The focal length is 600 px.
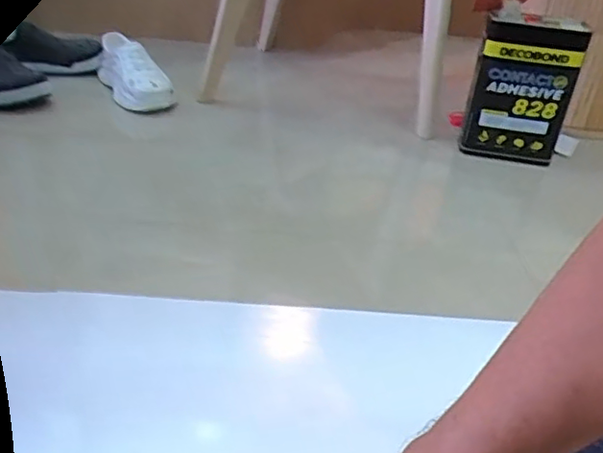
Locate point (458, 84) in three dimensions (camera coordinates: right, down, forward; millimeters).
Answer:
(408, -368, 1564)

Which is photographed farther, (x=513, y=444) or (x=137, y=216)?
(x=137, y=216)

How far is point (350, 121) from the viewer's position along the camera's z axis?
1.258m

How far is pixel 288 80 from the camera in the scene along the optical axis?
1359 mm

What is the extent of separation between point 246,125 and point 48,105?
372mm

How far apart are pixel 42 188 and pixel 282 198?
517mm

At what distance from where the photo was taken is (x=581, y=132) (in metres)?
1.206

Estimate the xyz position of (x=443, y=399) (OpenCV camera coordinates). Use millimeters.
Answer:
(160, 196, 679)

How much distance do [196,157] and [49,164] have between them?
0.301m

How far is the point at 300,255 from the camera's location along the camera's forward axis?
1380 millimetres

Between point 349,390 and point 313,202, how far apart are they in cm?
65.4

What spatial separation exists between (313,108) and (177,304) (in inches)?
28.42

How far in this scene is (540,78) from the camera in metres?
1.015

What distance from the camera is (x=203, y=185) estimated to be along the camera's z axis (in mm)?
1299

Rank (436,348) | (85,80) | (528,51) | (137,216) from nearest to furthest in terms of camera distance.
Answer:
(436,348)
(528,51)
(85,80)
(137,216)

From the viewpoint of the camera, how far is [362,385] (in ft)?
2.210

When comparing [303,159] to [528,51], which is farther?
[303,159]

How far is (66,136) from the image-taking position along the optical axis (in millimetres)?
1141

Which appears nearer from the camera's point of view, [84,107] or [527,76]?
[527,76]

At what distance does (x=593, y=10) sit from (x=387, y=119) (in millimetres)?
428

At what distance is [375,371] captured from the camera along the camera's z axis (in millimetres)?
672

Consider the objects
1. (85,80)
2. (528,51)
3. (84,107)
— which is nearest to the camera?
(528,51)

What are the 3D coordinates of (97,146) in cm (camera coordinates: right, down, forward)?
(-40.6, -16.0, 119.8)
